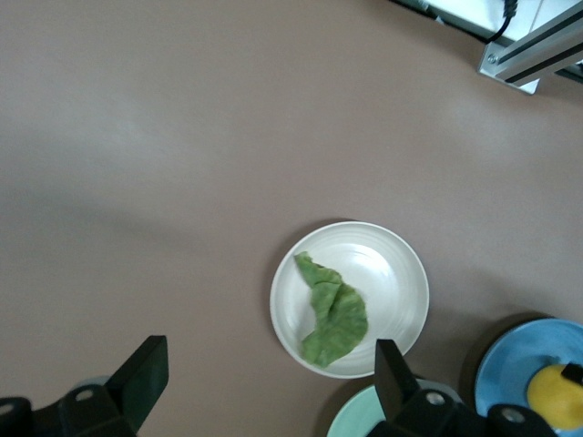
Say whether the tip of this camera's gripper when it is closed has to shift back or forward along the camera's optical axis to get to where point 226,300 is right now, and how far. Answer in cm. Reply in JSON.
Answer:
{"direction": "forward", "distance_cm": 28.4}

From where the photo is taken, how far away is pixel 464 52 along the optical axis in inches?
17.74

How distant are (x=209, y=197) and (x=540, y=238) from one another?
0.445 metres

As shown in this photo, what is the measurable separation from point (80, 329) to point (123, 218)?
0.486ft

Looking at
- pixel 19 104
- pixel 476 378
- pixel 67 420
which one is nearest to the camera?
pixel 67 420

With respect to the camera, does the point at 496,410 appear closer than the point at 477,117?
Yes

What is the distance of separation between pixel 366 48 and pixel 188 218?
0.308 meters

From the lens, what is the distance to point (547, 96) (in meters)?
0.464

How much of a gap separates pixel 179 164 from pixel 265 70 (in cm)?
15.6

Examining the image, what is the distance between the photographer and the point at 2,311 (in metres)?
0.426

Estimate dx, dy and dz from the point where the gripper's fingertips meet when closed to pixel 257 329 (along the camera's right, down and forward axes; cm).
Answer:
(-3.7, 7.5, 29.0)

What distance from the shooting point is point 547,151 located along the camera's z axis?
1.538 ft

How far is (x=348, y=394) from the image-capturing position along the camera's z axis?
46.9cm

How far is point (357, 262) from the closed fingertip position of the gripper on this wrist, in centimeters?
30.0

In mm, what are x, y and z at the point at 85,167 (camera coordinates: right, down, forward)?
(-252, -67, 423)

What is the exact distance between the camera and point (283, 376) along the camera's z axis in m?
0.461

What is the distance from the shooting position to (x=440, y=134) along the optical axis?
0.455 metres

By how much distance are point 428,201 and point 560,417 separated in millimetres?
297

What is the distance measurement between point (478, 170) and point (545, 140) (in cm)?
10.1

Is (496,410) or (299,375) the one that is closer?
(496,410)

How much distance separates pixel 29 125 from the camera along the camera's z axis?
41.4 centimetres

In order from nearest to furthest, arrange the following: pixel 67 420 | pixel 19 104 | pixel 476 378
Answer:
1. pixel 67 420
2. pixel 19 104
3. pixel 476 378

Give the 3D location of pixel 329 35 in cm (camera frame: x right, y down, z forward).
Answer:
(4.3, -23.2, 43.6)

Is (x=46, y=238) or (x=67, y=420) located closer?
(x=67, y=420)

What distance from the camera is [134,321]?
0.440m

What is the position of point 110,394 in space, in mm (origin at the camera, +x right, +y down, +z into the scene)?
(-57, 54, 109)

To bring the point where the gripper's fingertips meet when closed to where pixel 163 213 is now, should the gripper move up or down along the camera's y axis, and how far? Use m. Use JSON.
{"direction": "up", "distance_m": 0.073}
